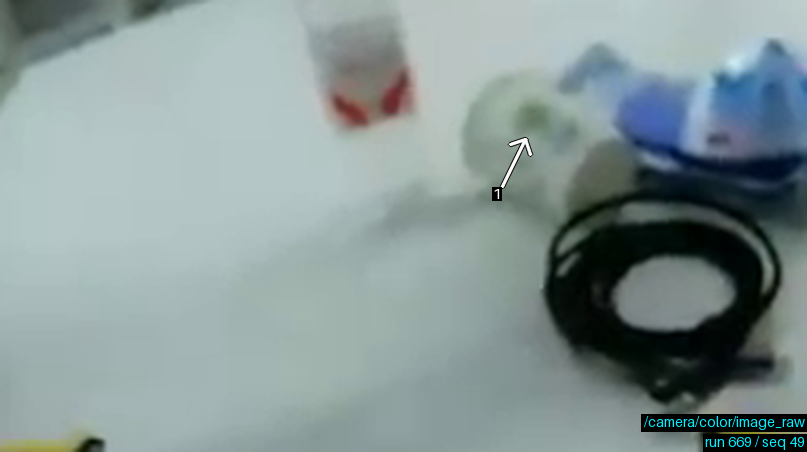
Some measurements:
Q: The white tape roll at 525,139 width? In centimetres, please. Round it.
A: 7 centimetres
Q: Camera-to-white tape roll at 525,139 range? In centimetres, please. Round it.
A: 34 centimetres
